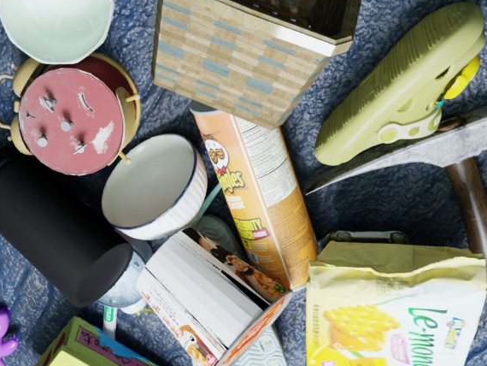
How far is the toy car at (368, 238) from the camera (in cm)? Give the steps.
Edge pixels: (319, 242), (406, 235)
True size parallel to the image plane ≈ 8.8 cm
Size in pixels = √((406 - 319)² + (242 - 235)²) = 87 px
Focal length ≈ 780 px
Distance = focal length × true size / size in pixels = 780 × 8.8 / 87 = 78.9 cm
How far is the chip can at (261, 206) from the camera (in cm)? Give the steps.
Edge pixels: (231, 114), (296, 288)
True size parallel to the image plane ≈ 18.7 cm
Size in pixels = √((296 - 231)² + (288 - 114)²) = 186 px
Distance = focal length × true size / size in pixels = 780 × 18.7 / 186 = 78.4 cm
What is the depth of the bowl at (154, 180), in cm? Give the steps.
Edge pixels: (154, 136), (154, 240)
True size parallel to the image plane ≈ 10.9 cm
Size in pixels = 240 - 136 = 104 px
Distance = focal length × true size / size in pixels = 780 × 10.9 / 104 = 81.8 cm
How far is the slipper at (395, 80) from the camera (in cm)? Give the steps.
Edge pixels: (478, 6), (327, 165)
True size parallel to the image plane ≈ 20.4 cm
Size in pixels = √((478 - 327)² + (165 - 6)²) = 219 px
Distance = focal length × true size / size in pixels = 780 × 20.4 / 219 = 72.7 cm
